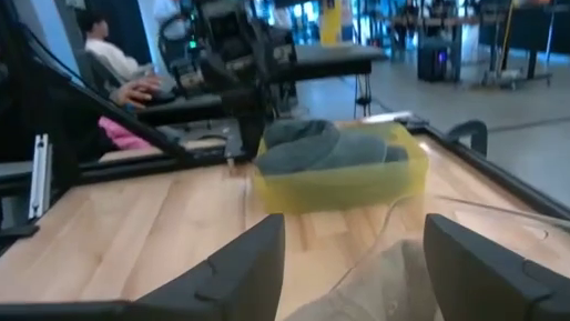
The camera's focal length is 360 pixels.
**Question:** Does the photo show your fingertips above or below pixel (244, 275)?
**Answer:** above

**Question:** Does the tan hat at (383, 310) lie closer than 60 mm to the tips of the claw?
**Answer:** no

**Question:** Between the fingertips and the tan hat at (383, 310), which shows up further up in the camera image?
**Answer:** the fingertips

